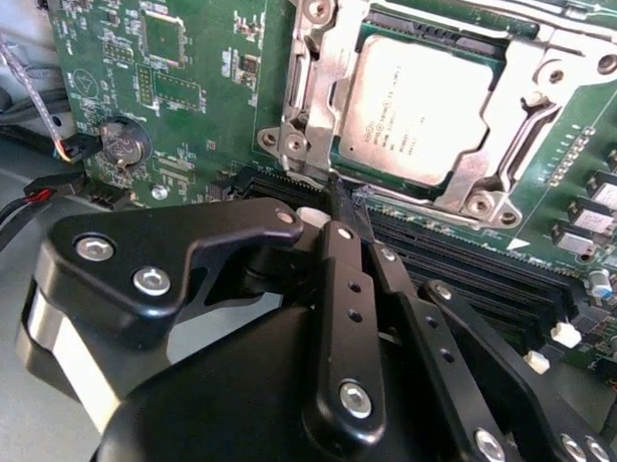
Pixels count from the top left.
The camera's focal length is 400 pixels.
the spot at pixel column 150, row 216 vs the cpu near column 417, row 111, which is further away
The cpu near column 417, row 111.
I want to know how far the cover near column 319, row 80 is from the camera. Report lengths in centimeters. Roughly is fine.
13 centimeters.
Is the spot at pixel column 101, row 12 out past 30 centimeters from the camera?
Nope.
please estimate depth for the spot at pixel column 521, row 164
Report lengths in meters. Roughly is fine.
0.12 meters.
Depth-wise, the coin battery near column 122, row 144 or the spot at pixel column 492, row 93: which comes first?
The spot at pixel column 492, row 93.
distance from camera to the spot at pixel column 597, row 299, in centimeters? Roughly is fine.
15 centimeters.
